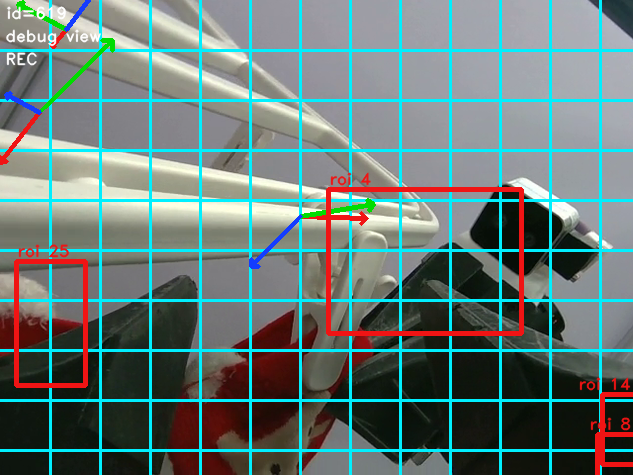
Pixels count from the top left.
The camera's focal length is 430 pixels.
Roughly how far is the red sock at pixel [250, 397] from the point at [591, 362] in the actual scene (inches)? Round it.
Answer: 5 inches
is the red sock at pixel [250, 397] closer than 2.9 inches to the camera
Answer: No
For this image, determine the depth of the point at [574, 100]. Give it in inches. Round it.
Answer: 26 inches
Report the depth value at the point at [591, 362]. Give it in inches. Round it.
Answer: 3 inches
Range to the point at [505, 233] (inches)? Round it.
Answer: 10 inches
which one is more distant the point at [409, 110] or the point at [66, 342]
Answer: The point at [409, 110]
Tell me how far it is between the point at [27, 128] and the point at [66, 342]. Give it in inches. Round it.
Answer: 25 inches
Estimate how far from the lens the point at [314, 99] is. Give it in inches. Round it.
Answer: 25 inches
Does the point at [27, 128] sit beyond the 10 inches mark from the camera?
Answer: Yes
